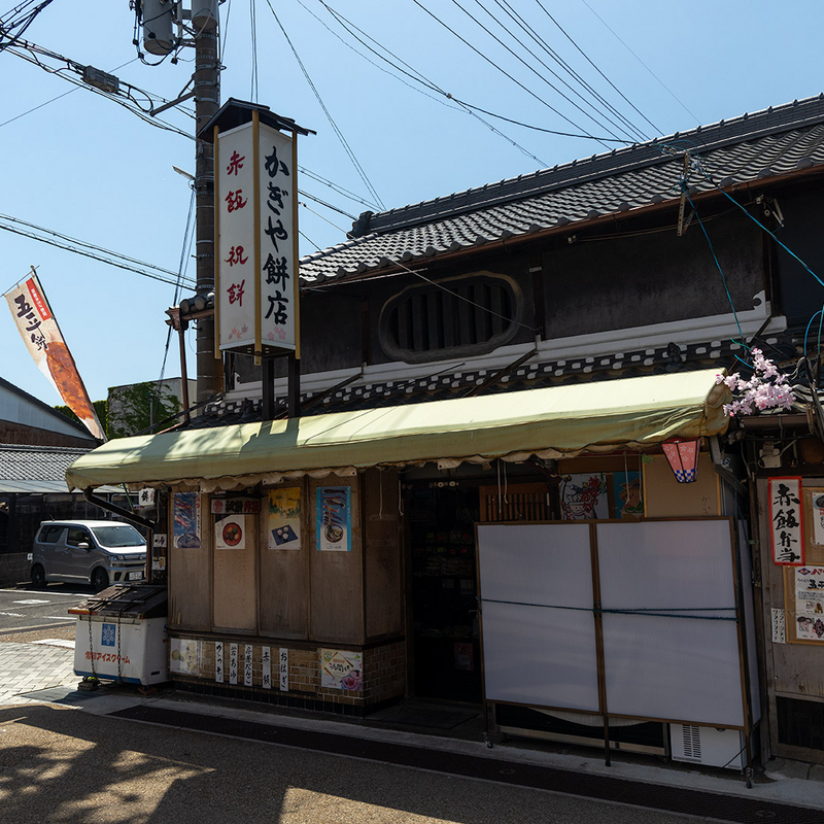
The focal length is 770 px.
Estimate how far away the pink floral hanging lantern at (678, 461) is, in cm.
628.1
